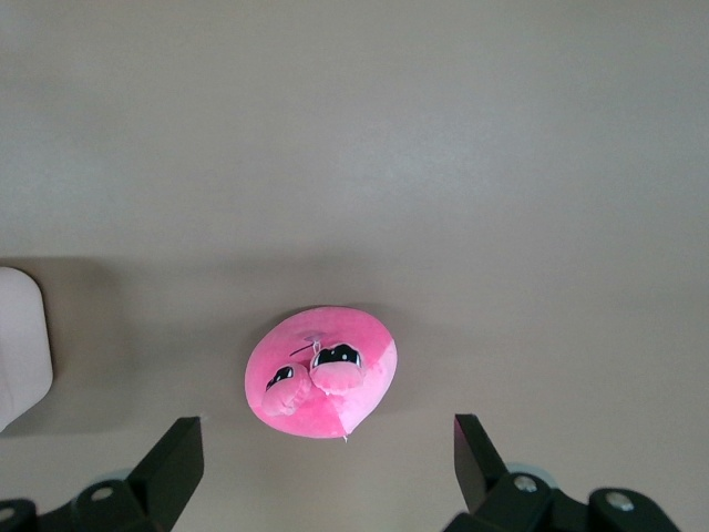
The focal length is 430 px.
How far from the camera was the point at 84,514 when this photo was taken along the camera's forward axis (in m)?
0.10

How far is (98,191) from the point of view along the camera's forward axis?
570 mm

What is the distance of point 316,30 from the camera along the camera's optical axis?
54.1cm

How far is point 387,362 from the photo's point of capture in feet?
1.68

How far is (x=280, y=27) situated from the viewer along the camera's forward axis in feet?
1.77

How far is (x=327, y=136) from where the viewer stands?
1.842 feet

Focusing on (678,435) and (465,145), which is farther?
(678,435)

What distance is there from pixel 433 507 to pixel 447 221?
42.8cm

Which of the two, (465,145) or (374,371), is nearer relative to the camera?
(374,371)

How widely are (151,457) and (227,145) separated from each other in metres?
0.49

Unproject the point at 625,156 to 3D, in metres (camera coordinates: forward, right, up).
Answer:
(0.566, 0.357, 0.148)

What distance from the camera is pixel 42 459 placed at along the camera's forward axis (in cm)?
62.6

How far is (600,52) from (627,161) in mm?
144

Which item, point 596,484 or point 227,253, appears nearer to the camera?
point 227,253

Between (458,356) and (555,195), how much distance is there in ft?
0.84

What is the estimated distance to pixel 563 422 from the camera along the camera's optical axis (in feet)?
2.04

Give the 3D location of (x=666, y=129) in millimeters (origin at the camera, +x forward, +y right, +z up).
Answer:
(560, 408, 183)

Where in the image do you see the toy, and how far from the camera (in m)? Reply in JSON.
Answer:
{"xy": [322, 378], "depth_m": 0.423}
